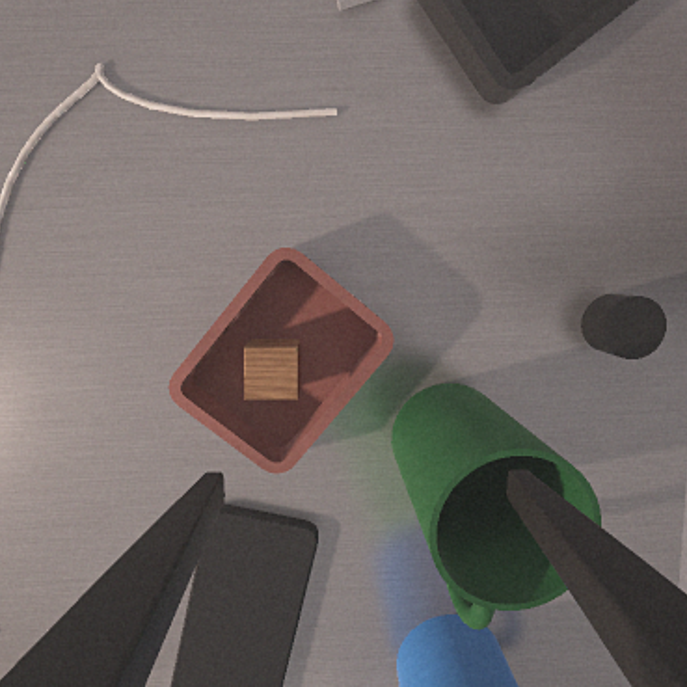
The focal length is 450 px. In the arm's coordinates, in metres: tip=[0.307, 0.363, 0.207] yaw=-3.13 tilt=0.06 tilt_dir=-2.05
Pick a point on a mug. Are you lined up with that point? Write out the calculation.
Mug: at (479, 505)
Spot straight below the gripper: (347, 389)
Gap right in the picture ≈ 0.077 m
Gap up in the picture ≈ -0.065 m
Picture right, in the arm's axes = (cos(yaw), sin(yaw)) = (cos(-3.13), sin(-3.13)) = (-1.000, -0.012)
Picture up, in the arm's axes = (-sin(yaw), cos(yaw)) = (0.012, -1.000)
Move = gap right * picture right + gap up * picture up = 0.077 * (-1.000, -0.012) + (-0.065) * (0.012, -1.000) = (-0.078, 0.064) m
New position = tip + move = (0.307, 0.363) + (-0.078, 0.064) = (0.229, 0.427) m
Distance to move = sqrt((-0.078)^2 + 0.064^2) = 0.101 m
Lined up (within 0.02 m)? 0.101 >= 0.02, so no
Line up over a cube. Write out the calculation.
Cube: at (272, 369)
Spot straight below the gripper: (347, 389)
Gap right in the picture ≈ -0.044 m
Gap up in the picture ≈ 0.021 m
Picture right, in the arm's axes = (cos(yaw), sin(yaw)) = (cos(-3.13), sin(-3.13)) = (-1.000, -0.012)
Picture up, in the arm's axes = (-sin(yaw), cos(yaw)) = (0.012, -1.000)
Move = gap right * picture right + gap up * picture up = -0.044 * (-1.000, -0.012) + 0.021 * (0.012, -1.000) = (0.044, -0.020) m
New position = tip + move = (0.307, 0.363) + (0.044, -0.020) = (0.351, 0.343) m
Distance to move = sqrt(0.044^2 + (-0.020)^2) = 0.048 m
Lined up already (within 0.02 m)? 0.048 >= 0.02, so no
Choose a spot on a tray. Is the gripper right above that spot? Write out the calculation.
Tray: at (321, 360)
Spot straight below the gripper: (347, 389)
Gap right in the picture ≈ -0.017 m
Gap up in the picture ≈ 0.019 m
Picture right, in the arm's axes = (cos(yaw), sin(yaw)) = (cos(-3.13), sin(-3.13)) = (-1.000, -0.012)
Picture up, in the arm's axes = (-sin(yaw), cos(yaw)) = (0.012, -1.000)
Move = gap right * picture right + gap up * picture up = -0.017 * (-1.000, -0.012) + 0.019 * (0.012, -1.000) = (0.017, -0.019) m
New position = tip + move = (0.307, 0.363) + (0.017, -0.019) = (0.324, 0.344) m
Distance to move = sqrt(0.017^2 + (-0.019)^2) = 0.025 m
Lined up (within 0.02 m)? 0.025 >= 0.02, so no
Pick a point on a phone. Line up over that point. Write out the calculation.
Phone: at (246, 600)
Spot straight below the gripper: (347, 389)
Gap right in the picture ≈ -0.067 m
Gap up in the picture ≈ -0.139 m
Picture right, in the arm's axes = (cos(yaw), sin(yaw)) = (cos(-3.13), sin(-3.13)) = (-1.000, -0.012)
Picture up, in the arm's axes = (-sin(yaw), cos(yaw)) = (0.012, -1.000)
Move = gap right * picture right + gap up * picture up = -0.067 * (-1.000, -0.012) + (-0.139) * (0.012, -1.000) = (0.065, 0.140) m
New position = tip + move = (0.307, 0.363) + (0.065, 0.140) = (0.372, 0.503) m
Distance to move = sqrt(0.065^2 + 0.140^2) = 0.154 m
Lined up already (within 0.02 m)? 0.154 >= 0.02, so no
